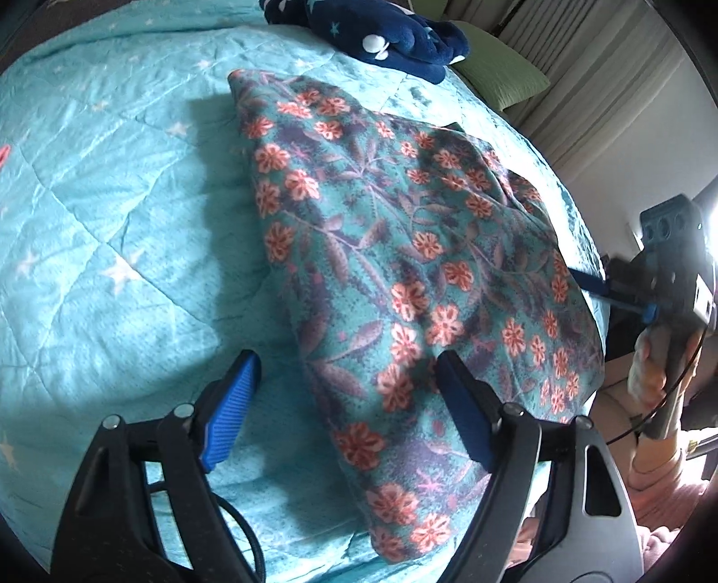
Input: The spot at (x=286, y=485) is how far from the camera? Report lengths in mm.
Output: 94
Input: Looking at this photo, is the spot at (x=185, y=92) or the spot at (x=404, y=109) farther from where the picture was taken?
Output: spot at (x=404, y=109)
Input: From the camera, how far is the spot at (x=433, y=281)? Report lengths in mm.
Output: 129
Input: The spot at (x=557, y=213) is how far from the camera? Report lengths in mm.
Output: 350
Input: Quick one: depth of the spot at (x=127, y=273)? Report lengths in mm.
Output: 104
